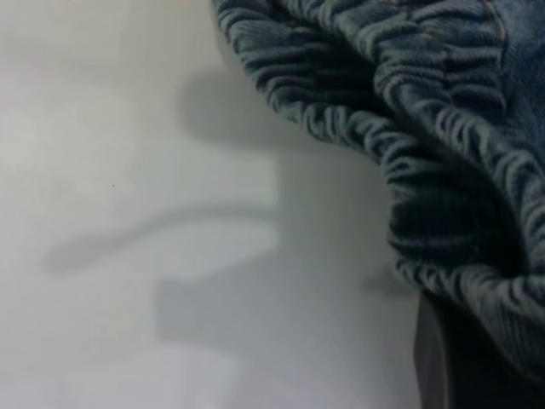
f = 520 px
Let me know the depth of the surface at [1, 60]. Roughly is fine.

The estimated depth of the surface at [1, 60] from the camera is 0.26 metres.

